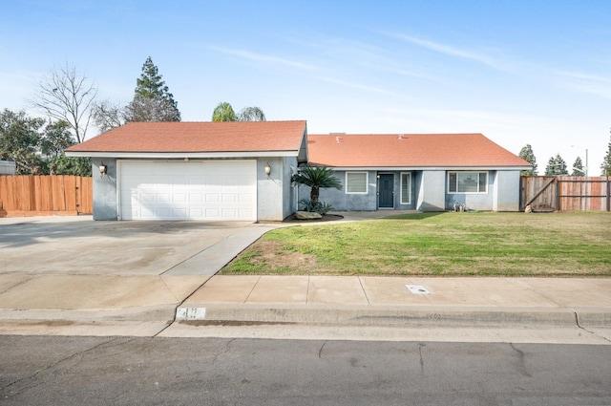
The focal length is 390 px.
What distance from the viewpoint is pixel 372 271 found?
271 inches

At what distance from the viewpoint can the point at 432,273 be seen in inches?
267

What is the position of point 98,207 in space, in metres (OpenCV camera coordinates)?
(-8.26, 0.19, 15.53)

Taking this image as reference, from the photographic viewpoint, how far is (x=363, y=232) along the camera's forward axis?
11.7 metres

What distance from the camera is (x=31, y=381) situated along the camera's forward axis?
11.0ft

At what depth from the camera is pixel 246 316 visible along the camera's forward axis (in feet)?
16.3

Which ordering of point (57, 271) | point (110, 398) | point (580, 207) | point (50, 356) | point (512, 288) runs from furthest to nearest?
point (580, 207), point (57, 271), point (512, 288), point (50, 356), point (110, 398)

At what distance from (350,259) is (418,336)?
3.45 m

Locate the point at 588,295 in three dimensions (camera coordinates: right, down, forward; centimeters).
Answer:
(402, 132, 552)

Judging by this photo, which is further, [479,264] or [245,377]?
[479,264]

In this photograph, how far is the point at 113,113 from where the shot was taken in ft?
141

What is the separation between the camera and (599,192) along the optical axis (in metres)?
21.3

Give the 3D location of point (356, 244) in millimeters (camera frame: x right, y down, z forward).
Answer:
(1264, 1016, 9617)

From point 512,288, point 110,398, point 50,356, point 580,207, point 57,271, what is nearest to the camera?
point 110,398

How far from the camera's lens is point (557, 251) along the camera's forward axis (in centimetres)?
858

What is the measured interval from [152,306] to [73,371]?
1.62 metres

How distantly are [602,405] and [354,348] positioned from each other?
2090mm

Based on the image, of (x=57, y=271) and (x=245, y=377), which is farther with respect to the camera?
(x=57, y=271)

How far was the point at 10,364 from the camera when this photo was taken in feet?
12.0

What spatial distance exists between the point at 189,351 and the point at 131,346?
0.67 metres

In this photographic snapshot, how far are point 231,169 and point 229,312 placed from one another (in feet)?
35.4

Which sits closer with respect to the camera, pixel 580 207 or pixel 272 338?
pixel 272 338

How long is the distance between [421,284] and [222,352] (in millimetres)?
3475
